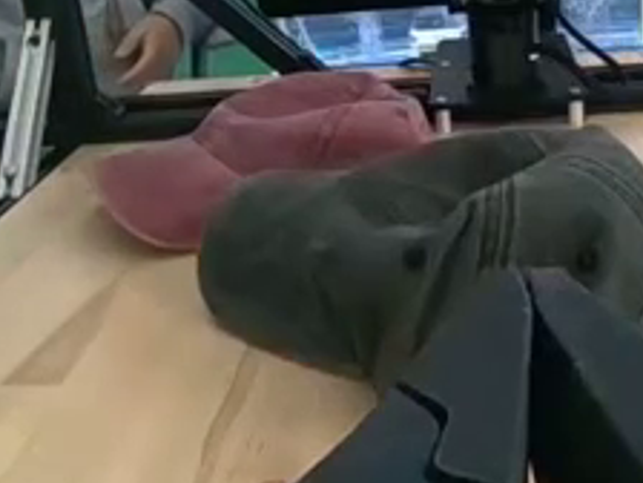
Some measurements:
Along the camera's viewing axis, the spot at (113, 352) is 497 millimetres out.
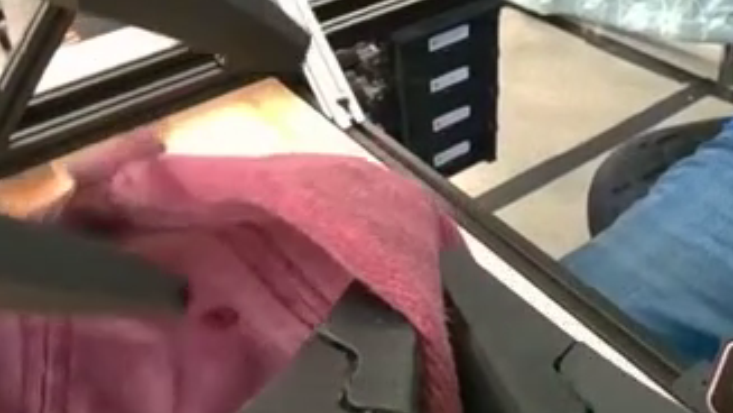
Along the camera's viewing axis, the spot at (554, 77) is 2183 millimetres out.
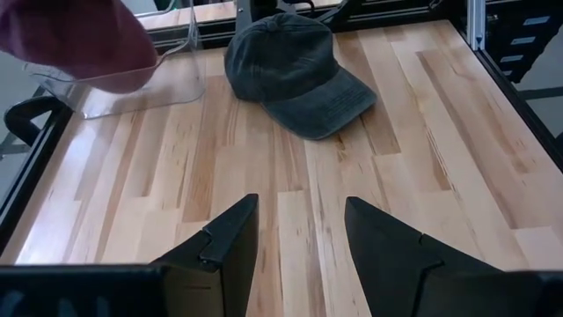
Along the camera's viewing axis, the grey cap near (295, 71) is 432 millimetres out.
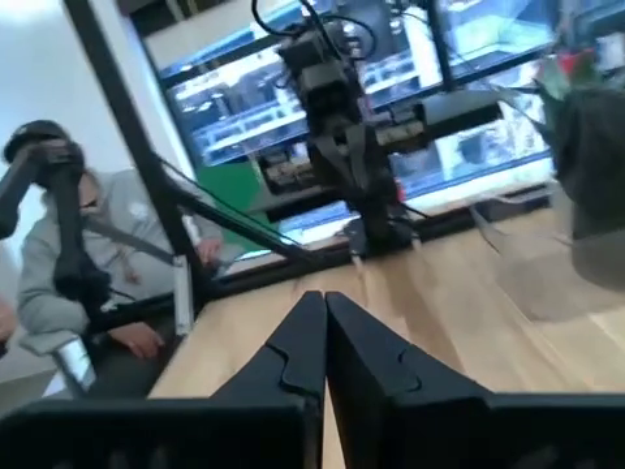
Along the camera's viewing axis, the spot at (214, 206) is 796 millimetres out.
